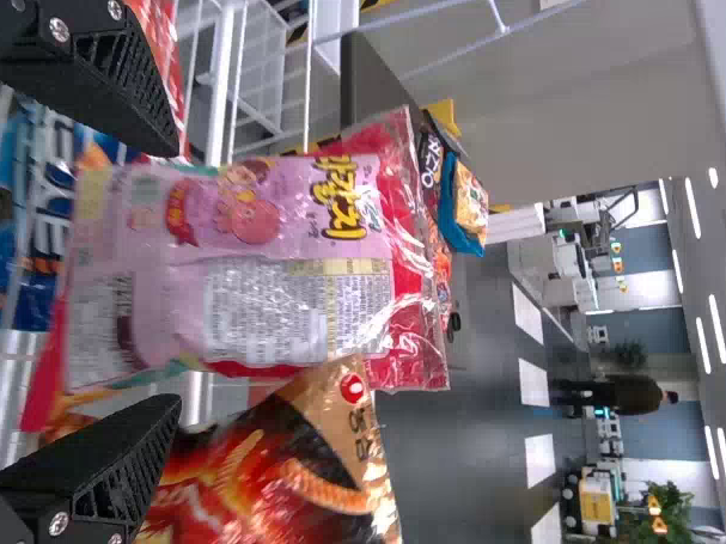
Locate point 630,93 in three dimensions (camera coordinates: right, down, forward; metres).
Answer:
(0.806, -0.538, 1.402)

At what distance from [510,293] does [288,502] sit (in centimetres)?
577.8

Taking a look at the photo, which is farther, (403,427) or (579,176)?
(403,427)

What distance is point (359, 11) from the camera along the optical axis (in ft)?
6.212

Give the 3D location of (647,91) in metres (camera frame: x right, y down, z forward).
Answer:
(0.850, -0.541, 1.390)

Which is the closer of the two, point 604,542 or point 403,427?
point 403,427

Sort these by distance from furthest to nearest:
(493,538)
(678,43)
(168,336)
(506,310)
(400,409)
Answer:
(506,310) → (493,538) → (400,409) → (678,43) → (168,336)

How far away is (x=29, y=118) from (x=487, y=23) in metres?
1.437

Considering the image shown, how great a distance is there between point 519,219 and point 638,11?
1092 mm

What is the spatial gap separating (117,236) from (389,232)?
14.7cm

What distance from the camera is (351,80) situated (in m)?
1.074

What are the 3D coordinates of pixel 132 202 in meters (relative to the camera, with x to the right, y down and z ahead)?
(-0.125, -0.038, 0.255)

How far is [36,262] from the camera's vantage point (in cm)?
32.1

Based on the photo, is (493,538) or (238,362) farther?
(493,538)

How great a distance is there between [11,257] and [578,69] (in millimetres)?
1482

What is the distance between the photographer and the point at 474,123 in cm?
154.4

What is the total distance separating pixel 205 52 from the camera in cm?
177.3

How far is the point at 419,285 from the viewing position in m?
0.282

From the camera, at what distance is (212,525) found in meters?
0.211

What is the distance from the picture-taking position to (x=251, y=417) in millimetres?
244

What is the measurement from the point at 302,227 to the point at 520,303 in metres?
6.243

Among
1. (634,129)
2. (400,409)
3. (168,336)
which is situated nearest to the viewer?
(168,336)

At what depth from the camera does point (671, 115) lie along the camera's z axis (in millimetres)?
1486
